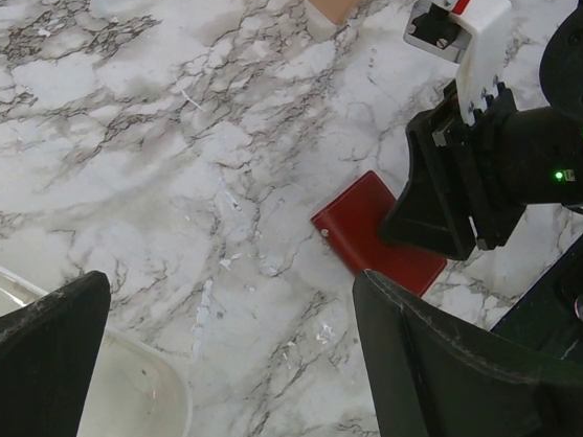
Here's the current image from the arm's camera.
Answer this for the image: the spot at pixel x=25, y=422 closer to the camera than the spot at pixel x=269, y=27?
Yes.
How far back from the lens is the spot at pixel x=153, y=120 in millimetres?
343 mm.
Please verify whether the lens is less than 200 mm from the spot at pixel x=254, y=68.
No.
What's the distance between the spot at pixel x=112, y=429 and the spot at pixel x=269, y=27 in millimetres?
349 mm.
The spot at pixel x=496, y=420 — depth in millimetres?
67 mm.
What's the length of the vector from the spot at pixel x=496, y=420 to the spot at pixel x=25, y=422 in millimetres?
87 mm.
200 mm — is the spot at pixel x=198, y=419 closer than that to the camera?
No.
